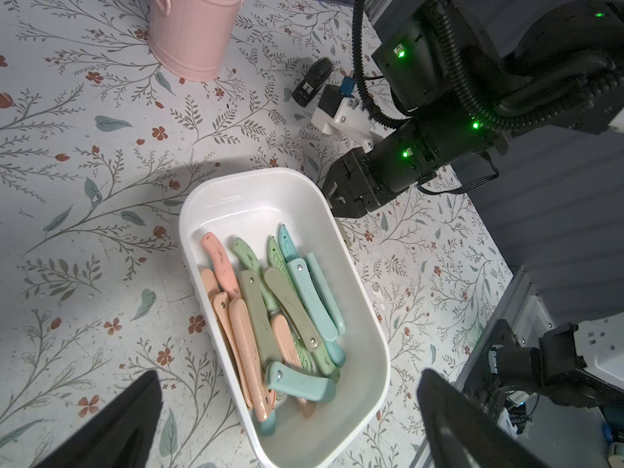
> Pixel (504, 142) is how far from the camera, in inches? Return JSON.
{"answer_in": 9.2}
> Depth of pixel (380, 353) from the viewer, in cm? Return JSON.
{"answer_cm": 28.3}
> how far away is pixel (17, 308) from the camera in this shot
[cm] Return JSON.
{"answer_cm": 17.8}
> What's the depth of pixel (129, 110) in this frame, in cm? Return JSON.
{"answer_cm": 26.9}
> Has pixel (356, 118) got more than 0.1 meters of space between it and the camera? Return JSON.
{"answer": true}
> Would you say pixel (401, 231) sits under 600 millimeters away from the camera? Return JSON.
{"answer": true}
